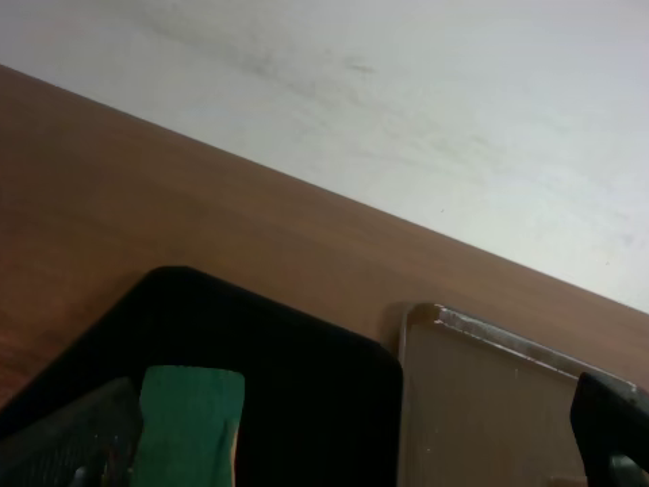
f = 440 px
Input: For the spot at pixel [92, 424] and the spot at pixel [413, 253], whose distance to the camera is larger?
Output: spot at pixel [413, 253]
Input: For the spot at pixel [529, 48] and the spot at pixel [549, 272], whose distance to the camera is larger?
Output: spot at pixel [549, 272]
Input: What's the camera depth reading for the spot at pixel [472, 148] (inches)? Roughly is fine.
Output: 23
Input: Depth reading at the spot at pixel [513, 177] (inches)? Roughly is fine.
Output: 23
Input: How far is the spot at pixel [476, 153] from where the picture was taken (inches)? Roughly is fine.
Output: 23
Input: Q: distance between the spot at pixel [549, 272] and the spot at pixel [92, 424] (inches)? Roughly is fine.
Output: 27
